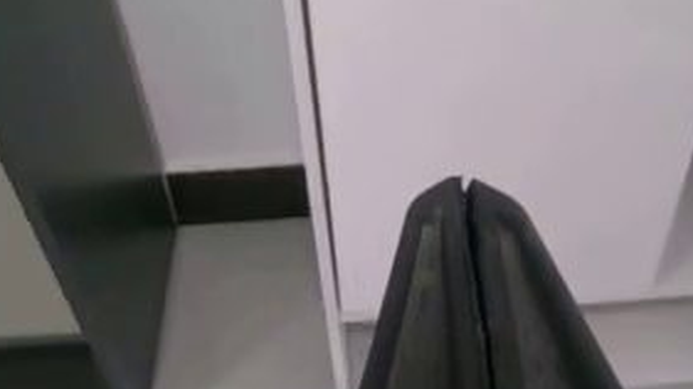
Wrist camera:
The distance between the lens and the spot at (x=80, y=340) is 631mm.
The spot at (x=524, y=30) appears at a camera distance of 454mm.
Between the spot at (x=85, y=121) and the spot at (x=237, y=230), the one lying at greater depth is the spot at (x=237, y=230).
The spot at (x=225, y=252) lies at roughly 877mm from the camera.
